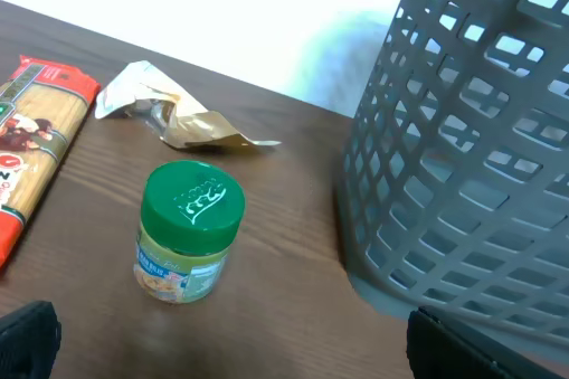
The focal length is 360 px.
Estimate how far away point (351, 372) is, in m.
0.260
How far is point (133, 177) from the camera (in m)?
0.355
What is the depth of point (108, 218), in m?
0.309
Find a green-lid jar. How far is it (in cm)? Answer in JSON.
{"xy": [191, 233], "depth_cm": 21.1}
